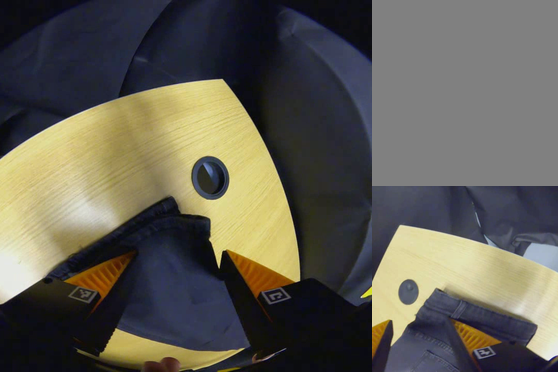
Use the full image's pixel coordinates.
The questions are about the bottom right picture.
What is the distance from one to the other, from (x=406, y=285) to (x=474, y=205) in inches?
23.65

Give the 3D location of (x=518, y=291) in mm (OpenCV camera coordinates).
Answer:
(85, 21, 178)

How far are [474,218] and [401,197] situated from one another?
491mm

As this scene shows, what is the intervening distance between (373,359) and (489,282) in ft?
0.604

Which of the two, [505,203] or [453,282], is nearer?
[453,282]

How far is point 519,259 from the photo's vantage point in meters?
0.182

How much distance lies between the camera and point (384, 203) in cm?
21.6

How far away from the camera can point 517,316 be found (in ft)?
0.565

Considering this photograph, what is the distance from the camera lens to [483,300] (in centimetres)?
19.6

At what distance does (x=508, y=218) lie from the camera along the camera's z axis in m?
0.644

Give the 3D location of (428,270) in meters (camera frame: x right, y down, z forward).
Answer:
(-0.073, -0.019, 0.239)

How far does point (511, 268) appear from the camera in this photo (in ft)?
0.611

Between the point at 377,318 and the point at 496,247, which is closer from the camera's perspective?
the point at 377,318

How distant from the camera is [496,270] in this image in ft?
0.642

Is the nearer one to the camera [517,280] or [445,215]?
[517,280]

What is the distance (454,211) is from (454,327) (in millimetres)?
478

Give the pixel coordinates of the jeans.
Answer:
(432, 348)

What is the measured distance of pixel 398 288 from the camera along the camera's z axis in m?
0.257
